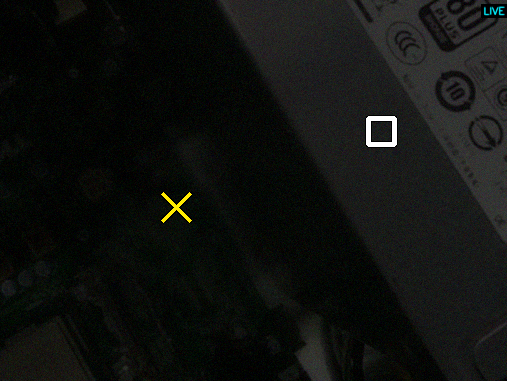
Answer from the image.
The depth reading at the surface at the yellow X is 22.4 cm.
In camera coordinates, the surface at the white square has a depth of 8.8 cm.
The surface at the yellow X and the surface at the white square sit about 14.6 cm from each other.
